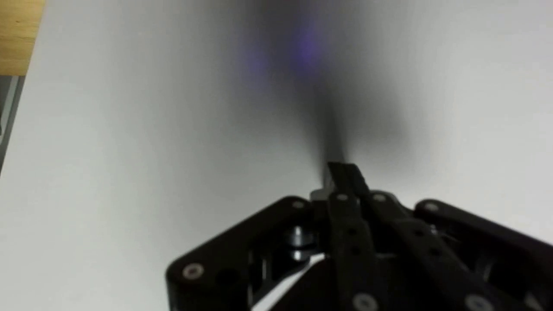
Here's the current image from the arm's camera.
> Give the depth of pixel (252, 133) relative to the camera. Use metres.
Pixel (252, 133) sits about 0.190 metres away.
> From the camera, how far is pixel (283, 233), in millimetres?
It's about 109 millimetres away.
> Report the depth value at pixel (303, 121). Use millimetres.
About 188 millimetres from the camera.
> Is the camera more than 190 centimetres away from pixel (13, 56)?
nope
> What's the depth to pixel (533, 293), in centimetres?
Somewhere near 9.1 centimetres.
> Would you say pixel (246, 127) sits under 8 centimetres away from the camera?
nope
